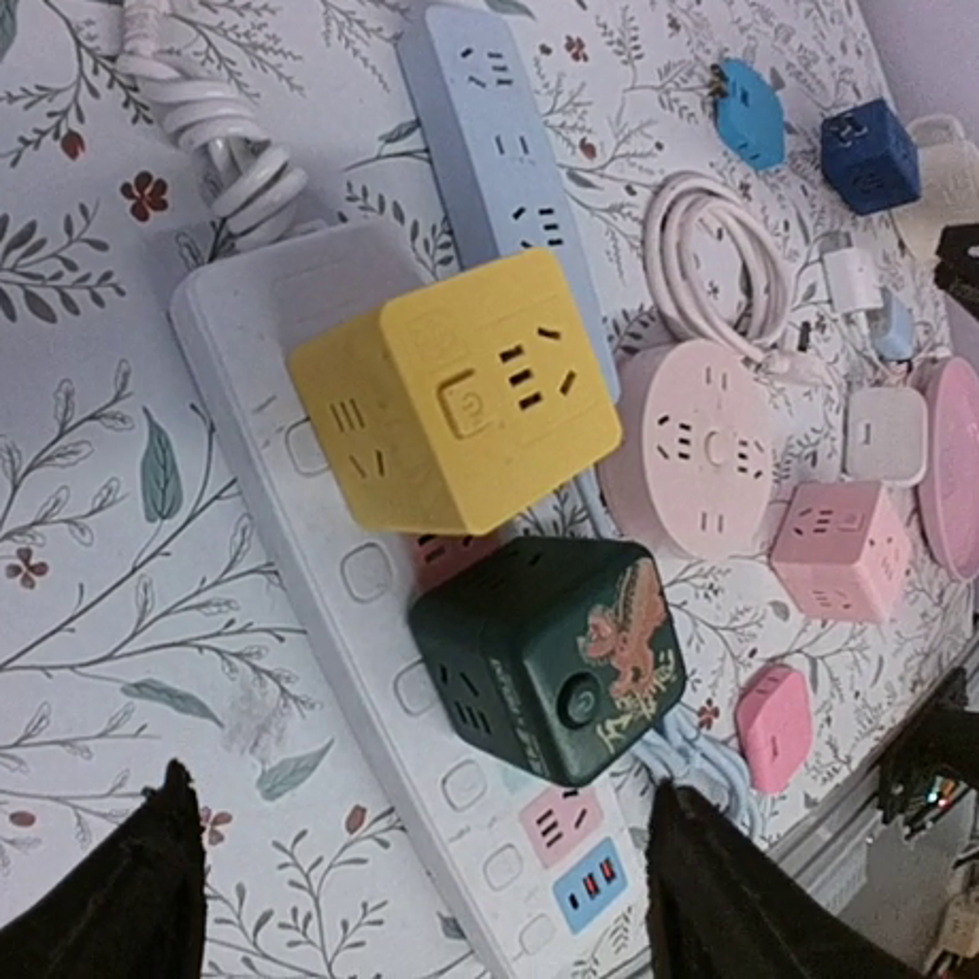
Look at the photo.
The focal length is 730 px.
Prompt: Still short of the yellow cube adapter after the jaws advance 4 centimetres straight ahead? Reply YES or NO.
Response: YES.

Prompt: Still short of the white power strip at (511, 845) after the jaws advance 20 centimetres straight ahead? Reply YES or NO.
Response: NO.

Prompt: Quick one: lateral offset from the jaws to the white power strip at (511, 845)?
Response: 3 centimetres to the right, roughly.

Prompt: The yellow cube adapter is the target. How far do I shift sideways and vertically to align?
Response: Approximately 1 centimetre to the right and 3 centimetres up.

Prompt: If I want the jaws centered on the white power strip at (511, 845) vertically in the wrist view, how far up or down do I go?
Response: Go 14 centimetres down.

